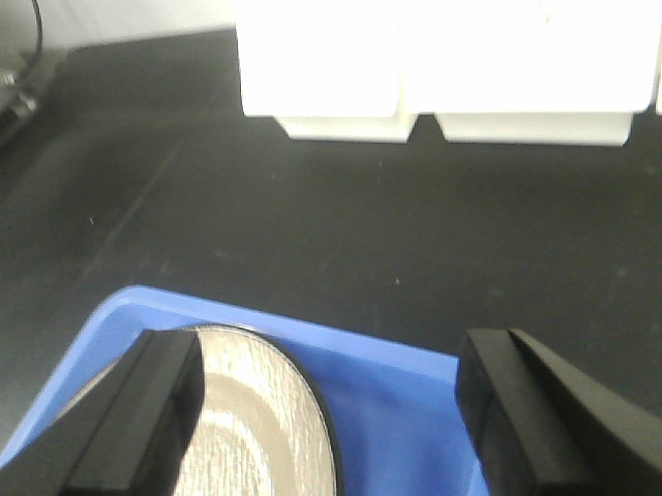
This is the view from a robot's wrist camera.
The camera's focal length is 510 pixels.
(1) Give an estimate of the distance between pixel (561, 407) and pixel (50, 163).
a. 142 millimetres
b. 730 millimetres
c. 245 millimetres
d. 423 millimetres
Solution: b
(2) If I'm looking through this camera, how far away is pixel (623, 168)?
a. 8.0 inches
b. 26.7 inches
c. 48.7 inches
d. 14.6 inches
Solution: d
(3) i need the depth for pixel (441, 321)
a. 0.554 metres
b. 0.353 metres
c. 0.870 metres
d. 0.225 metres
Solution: b
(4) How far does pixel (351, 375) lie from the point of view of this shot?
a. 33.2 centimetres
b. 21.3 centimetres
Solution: a
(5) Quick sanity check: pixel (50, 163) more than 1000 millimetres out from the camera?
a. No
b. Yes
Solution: a
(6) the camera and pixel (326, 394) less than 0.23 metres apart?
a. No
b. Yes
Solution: a
